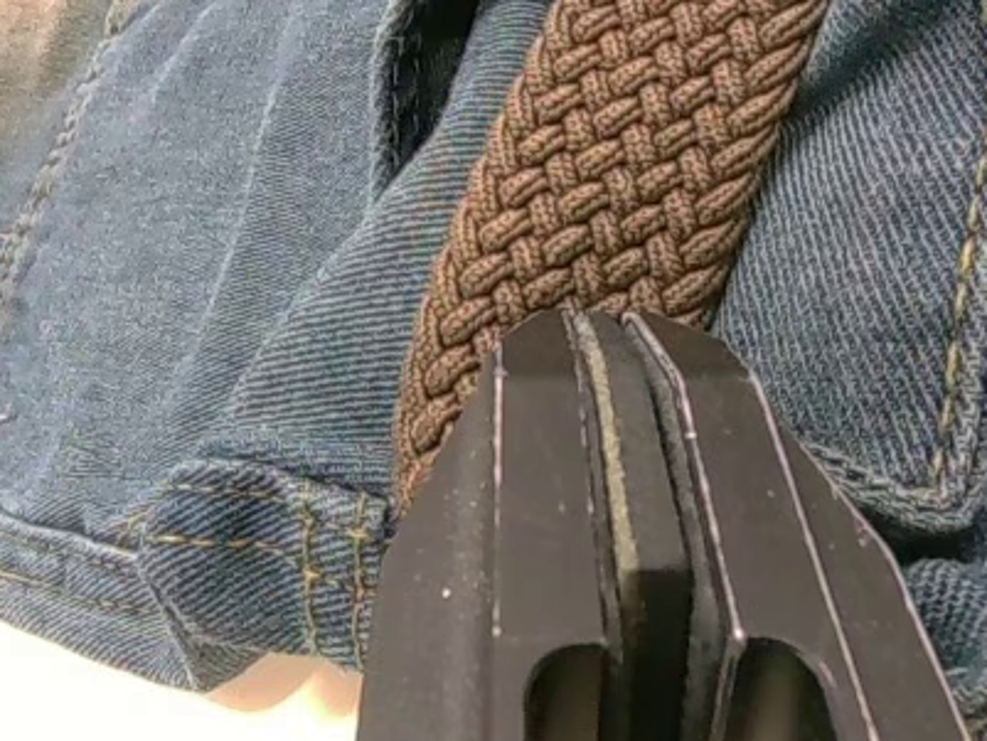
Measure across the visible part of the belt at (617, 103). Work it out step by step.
Real span ~ 2.6 cm
Edges: (524, 65), (766, 163)
Apparent span = sqrt((766 - 524)**2 + (163 - 65)**2) = 261 px
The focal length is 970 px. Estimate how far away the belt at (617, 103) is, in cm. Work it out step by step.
Distance from the camera = focal length * real span / apparent span = 970 * 2.6 / 261 = 9.7 cm
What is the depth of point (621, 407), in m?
0.068
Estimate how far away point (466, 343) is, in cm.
9.3
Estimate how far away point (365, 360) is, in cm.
10.3
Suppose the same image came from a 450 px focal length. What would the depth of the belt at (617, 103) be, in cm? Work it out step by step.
Distance from the camera = focal length * real span / apparent span = 450 * 2.6 / 261 = 4.5 cm
